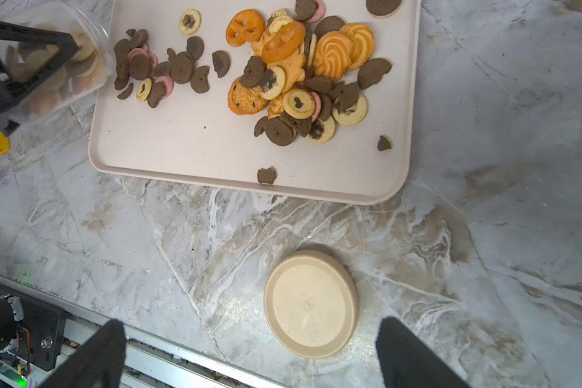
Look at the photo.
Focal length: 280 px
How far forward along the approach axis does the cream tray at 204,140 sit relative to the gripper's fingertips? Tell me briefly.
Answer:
Still 9.6 in.
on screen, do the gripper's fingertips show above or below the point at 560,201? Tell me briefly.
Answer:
The gripper's fingertips appear below the point at 560,201 in the photo.
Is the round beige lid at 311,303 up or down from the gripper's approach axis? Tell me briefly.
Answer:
You'd move down.
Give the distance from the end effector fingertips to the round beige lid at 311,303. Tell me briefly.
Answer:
roughly 6.7 in
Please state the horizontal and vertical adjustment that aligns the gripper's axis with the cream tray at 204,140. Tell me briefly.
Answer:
The gripper should go 2.3 in left and 1.1 in down.
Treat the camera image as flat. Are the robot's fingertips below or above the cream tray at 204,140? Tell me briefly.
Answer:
The robot's fingertips appear below the cream tray at 204,140 in the camera image.
